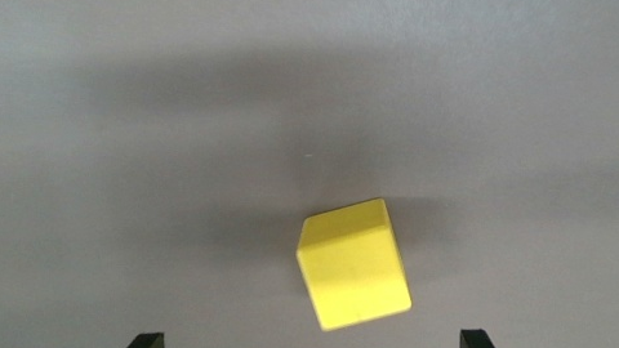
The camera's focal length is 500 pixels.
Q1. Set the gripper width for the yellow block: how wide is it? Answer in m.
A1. 0.048 m

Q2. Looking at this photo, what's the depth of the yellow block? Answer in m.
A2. 0.245 m

